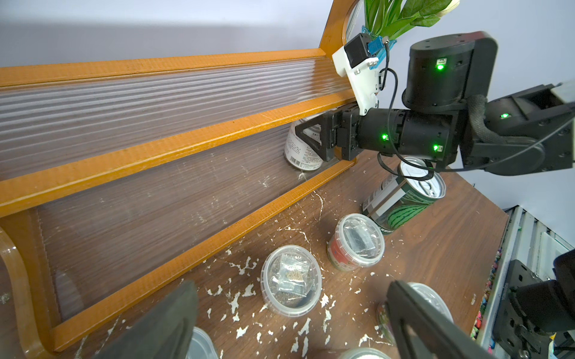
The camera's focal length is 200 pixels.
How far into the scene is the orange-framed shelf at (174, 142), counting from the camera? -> 173mm
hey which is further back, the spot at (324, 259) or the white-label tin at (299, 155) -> the white-label tin at (299, 155)
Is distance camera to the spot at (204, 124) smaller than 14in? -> yes
